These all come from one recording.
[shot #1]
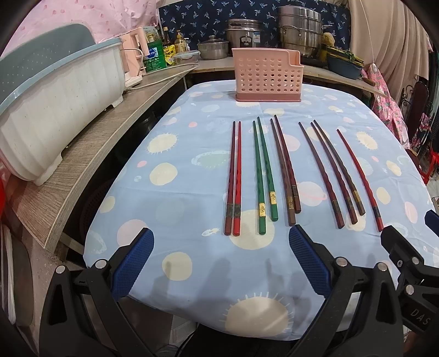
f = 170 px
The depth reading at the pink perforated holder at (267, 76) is 35.3 cm.
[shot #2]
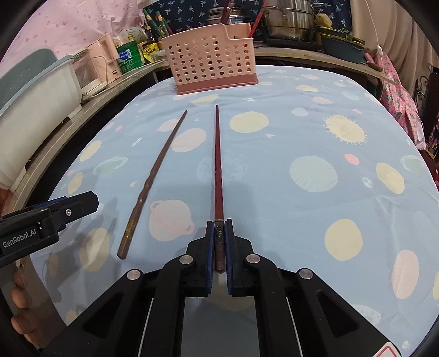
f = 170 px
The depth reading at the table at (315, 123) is 19.1 cm.
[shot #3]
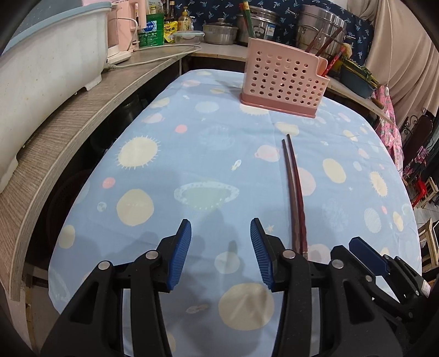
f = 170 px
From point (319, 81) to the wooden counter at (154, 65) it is 36.2 cm.
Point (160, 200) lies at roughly 18.4 cm from the camera.
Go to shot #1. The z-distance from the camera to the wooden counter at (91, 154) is 21.7 cm.
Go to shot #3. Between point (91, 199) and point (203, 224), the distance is 15.1 cm.
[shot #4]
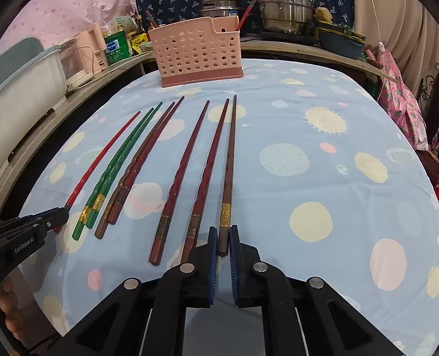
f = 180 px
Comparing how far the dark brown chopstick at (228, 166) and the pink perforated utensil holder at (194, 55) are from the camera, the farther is the pink perforated utensil holder.
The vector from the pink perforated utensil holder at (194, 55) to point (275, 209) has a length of 34.1 cm.
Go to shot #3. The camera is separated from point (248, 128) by 27.7 cm.
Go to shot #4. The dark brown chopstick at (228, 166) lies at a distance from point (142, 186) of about 8.9 cm.
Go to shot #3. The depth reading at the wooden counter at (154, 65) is 30.3 cm.
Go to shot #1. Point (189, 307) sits 13.0 cm from the camera.
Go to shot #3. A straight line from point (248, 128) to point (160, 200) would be 18.5 cm long.
